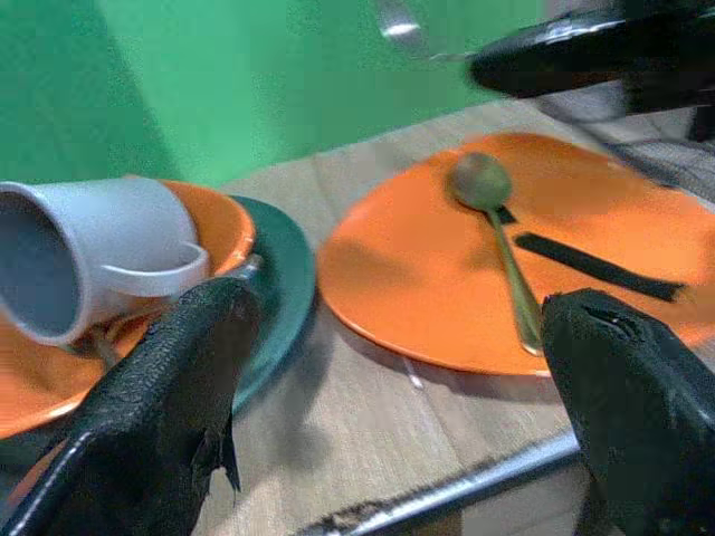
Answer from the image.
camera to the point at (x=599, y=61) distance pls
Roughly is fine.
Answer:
Approximately 6 inches
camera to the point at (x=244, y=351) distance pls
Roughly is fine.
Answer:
Approximately 4 inches
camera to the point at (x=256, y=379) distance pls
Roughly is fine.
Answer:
Approximately 9 inches
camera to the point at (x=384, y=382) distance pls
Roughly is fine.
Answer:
Approximately 9 inches
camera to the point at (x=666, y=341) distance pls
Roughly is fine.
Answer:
Approximately 3 inches
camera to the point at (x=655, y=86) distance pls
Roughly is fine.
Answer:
Approximately 7 inches
